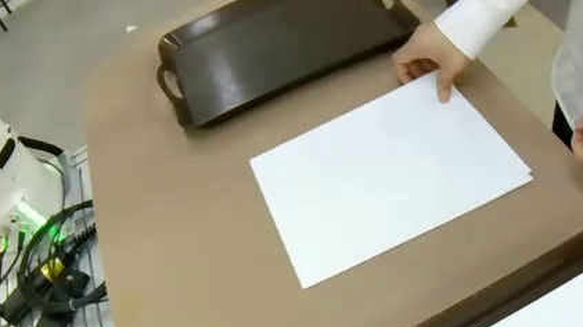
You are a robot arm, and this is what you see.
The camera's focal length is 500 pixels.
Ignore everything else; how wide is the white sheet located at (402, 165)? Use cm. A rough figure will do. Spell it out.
Thirty centimetres

